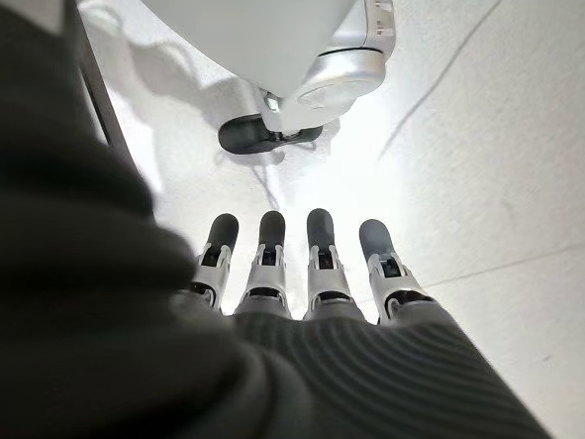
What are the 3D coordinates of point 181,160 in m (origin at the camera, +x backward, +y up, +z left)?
(-0.506, 0.105, 0.195)

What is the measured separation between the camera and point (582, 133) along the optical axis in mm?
485

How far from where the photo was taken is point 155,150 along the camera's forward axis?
0.503 meters

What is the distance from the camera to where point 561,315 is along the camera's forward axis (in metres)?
0.522

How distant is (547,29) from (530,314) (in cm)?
45.3

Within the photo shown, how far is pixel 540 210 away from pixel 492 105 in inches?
7.34

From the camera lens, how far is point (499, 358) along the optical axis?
0.534m

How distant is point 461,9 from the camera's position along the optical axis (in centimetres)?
47.0

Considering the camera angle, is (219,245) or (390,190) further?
(390,190)

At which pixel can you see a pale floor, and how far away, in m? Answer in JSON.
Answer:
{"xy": [493, 136], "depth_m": 0.491}

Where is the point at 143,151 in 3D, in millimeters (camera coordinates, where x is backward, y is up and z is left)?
(-503, 121, 263)

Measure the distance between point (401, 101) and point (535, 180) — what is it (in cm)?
24.7

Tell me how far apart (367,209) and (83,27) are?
0.581 metres

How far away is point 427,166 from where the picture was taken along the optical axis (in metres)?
0.501

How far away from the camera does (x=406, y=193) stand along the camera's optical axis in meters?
0.508

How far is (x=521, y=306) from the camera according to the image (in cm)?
52.2

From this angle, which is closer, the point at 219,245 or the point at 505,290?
the point at 219,245
